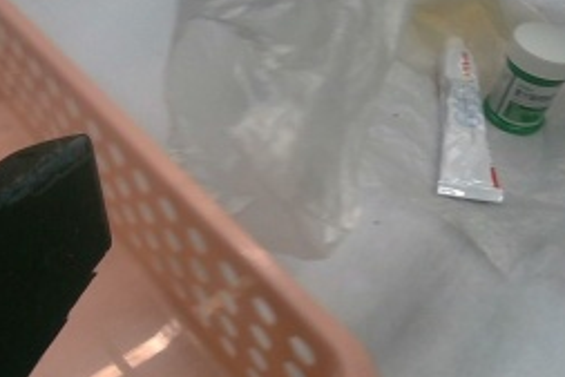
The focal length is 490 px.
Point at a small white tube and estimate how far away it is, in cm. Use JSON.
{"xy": [467, 181], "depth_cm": 25.8}
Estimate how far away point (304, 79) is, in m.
0.159
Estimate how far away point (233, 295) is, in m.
0.142
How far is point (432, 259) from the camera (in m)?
0.225
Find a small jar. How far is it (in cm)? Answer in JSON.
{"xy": [546, 50], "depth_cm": 26.2}
